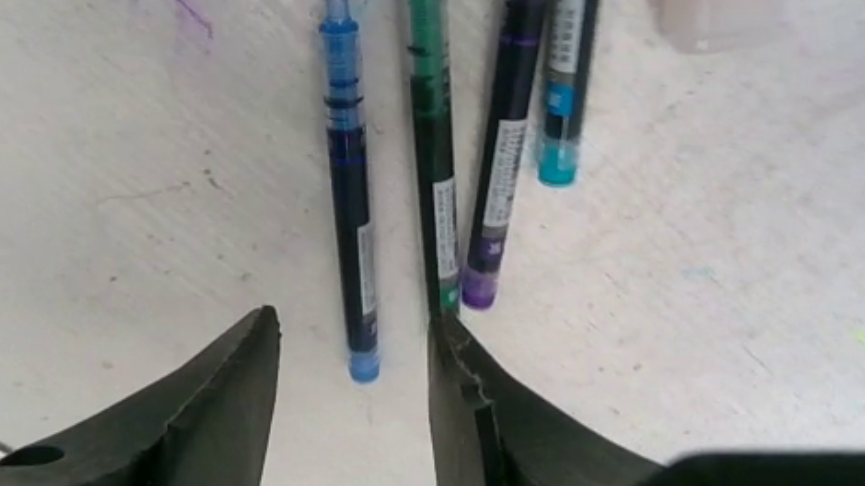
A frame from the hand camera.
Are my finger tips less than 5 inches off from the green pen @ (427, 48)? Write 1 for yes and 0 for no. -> 1
